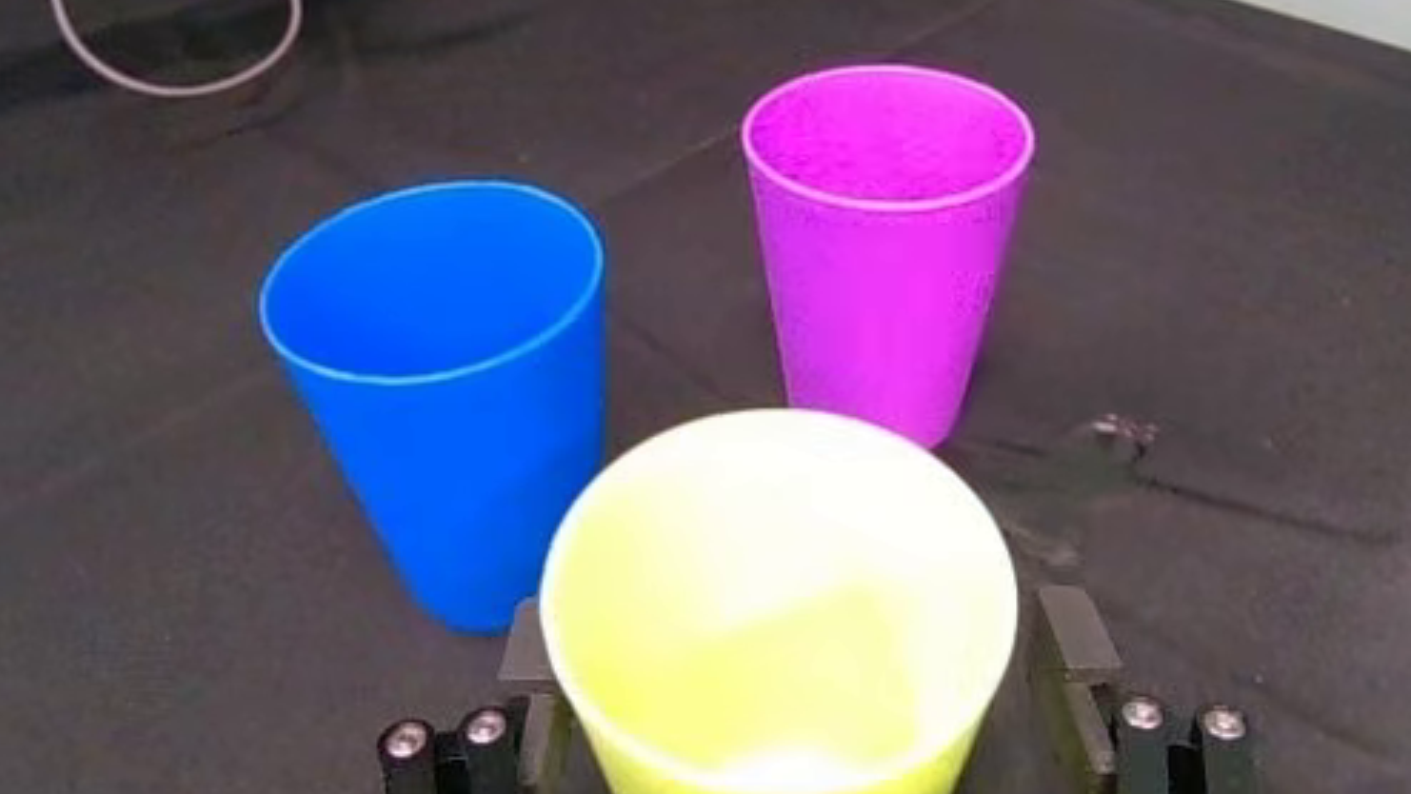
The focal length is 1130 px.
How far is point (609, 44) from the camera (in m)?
0.48
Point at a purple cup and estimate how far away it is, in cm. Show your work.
Position in the image: (889, 258)
Endpoints: (756, 207), (997, 277)
Size in pixels = √((997 - 756)² + (277 - 207)²) = 251 px
Real size ≈ 5.5 cm
Depth = focal length · real size / size in pixels = 1130 · 5.5 / 251 = 24.8 cm
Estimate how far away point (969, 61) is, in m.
0.46
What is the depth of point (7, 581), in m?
0.26
